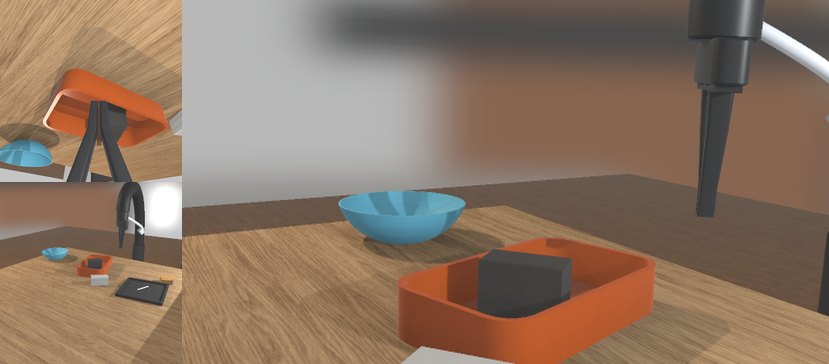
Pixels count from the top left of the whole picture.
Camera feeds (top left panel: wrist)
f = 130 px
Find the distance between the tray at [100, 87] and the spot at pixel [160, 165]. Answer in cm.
66.4 centimetres
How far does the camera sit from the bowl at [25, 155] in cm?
52.0 centimetres
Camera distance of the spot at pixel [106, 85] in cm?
24.0 centimetres
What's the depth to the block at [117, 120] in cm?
25.7 centimetres
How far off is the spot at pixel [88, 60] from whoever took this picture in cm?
22.2 centimetres
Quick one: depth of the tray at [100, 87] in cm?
22.7 centimetres
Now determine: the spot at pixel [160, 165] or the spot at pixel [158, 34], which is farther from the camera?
the spot at pixel [160, 165]
